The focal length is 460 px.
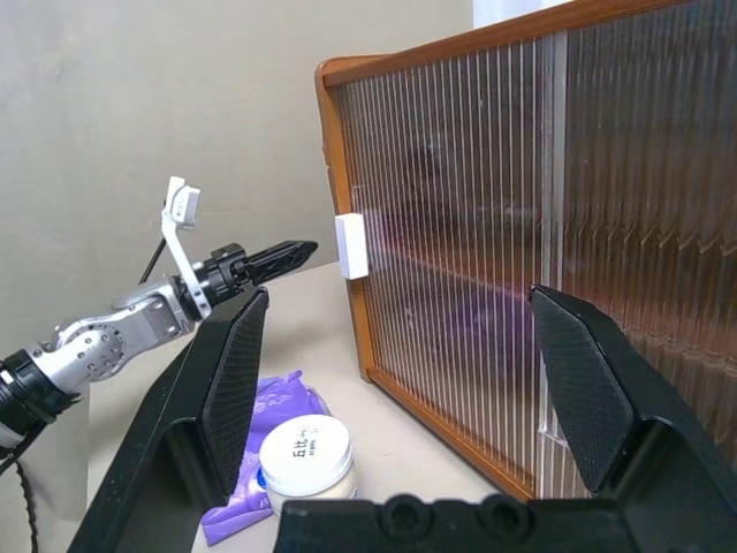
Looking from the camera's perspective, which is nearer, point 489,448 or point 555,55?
point 555,55

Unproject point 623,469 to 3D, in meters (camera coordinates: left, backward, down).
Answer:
(-0.042, -0.072, 0.031)

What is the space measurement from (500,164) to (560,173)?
36 millimetres

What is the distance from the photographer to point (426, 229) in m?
0.33

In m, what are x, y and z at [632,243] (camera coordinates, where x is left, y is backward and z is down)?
(-0.122, -0.203, -0.015)

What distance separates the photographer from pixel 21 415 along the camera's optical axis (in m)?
0.35

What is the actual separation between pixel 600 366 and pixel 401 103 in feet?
0.88

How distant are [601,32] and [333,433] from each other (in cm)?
25.4

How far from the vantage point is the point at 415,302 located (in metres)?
0.37

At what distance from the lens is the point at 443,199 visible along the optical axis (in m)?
0.30

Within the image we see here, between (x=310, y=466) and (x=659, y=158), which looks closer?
(x=659, y=158)

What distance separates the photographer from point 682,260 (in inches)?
7.41

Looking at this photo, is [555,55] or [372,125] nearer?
[555,55]

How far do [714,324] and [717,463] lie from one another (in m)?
0.16

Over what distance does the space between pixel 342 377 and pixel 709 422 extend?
352 millimetres

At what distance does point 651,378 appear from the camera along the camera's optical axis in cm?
7.2

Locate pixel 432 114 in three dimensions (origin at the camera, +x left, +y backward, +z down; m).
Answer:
(-0.044, -0.284, -0.101)

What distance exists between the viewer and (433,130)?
0.29 metres

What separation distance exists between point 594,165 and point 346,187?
9.53 inches

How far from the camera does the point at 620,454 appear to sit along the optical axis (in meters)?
0.07

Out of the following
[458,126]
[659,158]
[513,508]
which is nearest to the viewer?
[513,508]

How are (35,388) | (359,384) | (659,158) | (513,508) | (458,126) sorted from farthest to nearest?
(359,384), (35,388), (458,126), (659,158), (513,508)

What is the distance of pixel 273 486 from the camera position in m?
0.27
